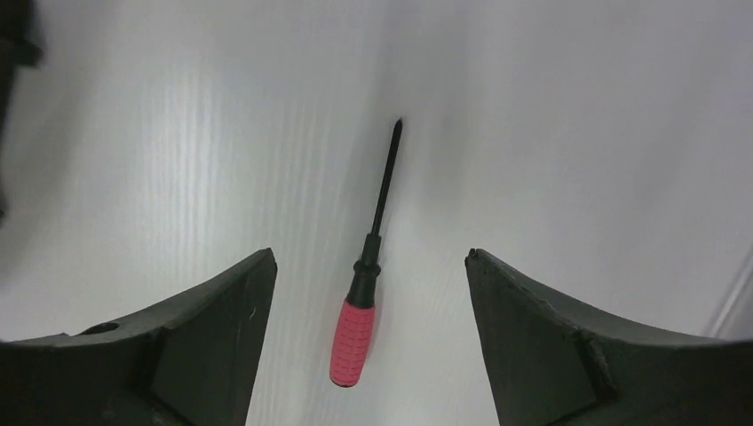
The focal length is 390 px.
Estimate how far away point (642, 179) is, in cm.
23.6
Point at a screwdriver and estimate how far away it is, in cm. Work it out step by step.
Pixel: (352, 342)
Edge pixels: (341, 386), (400, 119)
Size in pixels = sqrt((400 - 341)^2 + (386 - 119)^2) = 273 px
Actual size: about 16.5 cm
Distance from the camera = focal length * actual size / size in pixels = 390 * 16.5 / 273 = 23.6 cm
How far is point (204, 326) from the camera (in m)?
0.088
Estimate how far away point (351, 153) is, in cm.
21.6
